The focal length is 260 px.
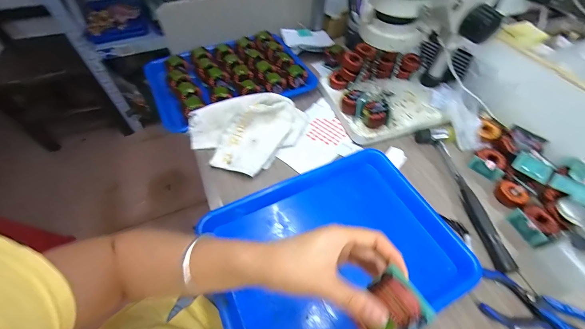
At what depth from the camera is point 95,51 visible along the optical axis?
3.613 ft

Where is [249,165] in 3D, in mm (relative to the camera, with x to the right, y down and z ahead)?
(-75, 2, 448)

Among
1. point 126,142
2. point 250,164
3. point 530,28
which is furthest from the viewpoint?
point 126,142

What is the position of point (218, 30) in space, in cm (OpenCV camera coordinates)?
(-19.9, -36.4, 70.0)

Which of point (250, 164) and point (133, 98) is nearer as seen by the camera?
point (250, 164)

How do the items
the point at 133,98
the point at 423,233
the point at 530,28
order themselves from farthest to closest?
the point at 133,98 > the point at 530,28 > the point at 423,233

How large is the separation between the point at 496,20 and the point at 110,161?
1.64m

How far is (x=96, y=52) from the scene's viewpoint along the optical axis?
1103mm

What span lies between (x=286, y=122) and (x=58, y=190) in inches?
60.28

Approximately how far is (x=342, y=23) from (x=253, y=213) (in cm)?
57.9

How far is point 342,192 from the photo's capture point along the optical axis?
432 millimetres

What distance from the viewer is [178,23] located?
2.069 feet

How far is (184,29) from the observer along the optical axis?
655mm

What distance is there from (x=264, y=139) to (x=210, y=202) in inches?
5.75

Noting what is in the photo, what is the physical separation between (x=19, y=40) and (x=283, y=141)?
72.39 inches

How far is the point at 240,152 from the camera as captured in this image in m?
0.46

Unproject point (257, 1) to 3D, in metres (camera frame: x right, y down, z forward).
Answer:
(-0.093, -0.426, 0.678)

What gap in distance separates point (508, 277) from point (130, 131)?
1774mm

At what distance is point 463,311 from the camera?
334mm

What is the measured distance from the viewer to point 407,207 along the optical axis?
413mm

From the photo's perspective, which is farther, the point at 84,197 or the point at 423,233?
the point at 84,197

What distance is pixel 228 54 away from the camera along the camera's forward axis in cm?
58.2
